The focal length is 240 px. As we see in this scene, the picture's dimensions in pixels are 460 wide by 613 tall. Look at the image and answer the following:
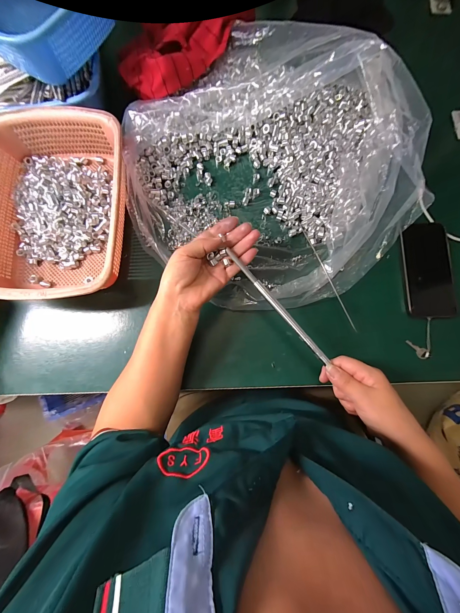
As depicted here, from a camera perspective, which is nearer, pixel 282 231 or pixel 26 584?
pixel 26 584

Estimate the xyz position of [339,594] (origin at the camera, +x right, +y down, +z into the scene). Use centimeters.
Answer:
(6.2, 16.2, 13.4)

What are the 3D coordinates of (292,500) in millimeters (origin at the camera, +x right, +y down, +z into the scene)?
(49, 153, 188)

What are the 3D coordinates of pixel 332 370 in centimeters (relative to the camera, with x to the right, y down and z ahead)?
(13.9, 8.6, 32.3)

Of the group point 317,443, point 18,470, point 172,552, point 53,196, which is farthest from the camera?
point 18,470

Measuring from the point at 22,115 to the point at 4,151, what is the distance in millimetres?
66

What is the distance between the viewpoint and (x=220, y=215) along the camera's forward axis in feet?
1.381

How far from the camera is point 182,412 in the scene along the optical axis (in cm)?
46.8

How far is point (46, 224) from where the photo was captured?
38.6 centimetres

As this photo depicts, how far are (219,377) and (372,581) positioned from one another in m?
0.259

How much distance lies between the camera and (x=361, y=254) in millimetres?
392

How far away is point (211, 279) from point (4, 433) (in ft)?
4.379

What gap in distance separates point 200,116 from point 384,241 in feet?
1.221

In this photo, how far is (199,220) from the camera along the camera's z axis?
1.355 feet

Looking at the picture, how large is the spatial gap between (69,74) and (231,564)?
0.586 metres

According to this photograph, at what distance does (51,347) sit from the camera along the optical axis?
0.383 m

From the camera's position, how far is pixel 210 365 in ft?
1.236

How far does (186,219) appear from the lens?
409 mm

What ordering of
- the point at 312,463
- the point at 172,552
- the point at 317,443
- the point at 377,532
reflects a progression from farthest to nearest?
the point at 317,443 > the point at 312,463 > the point at 377,532 > the point at 172,552

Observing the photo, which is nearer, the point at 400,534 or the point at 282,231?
the point at 400,534

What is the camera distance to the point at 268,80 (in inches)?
15.66

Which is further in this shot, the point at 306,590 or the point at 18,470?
the point at 18,470
